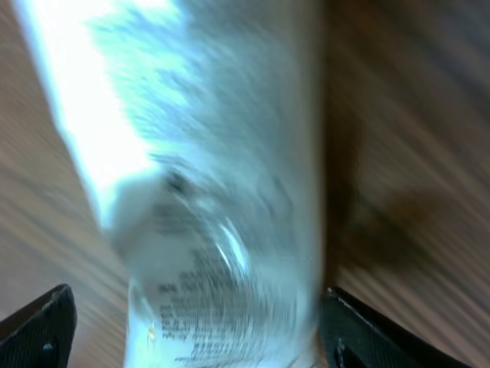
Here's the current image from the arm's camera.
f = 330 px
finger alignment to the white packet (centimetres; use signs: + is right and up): [-0.4, 6.0]
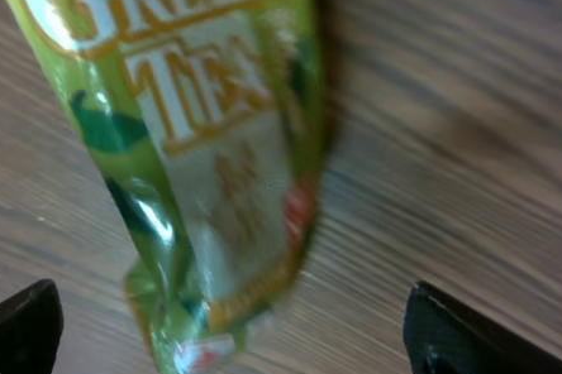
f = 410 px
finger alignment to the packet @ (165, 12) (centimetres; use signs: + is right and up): [-1.3, 6.3]
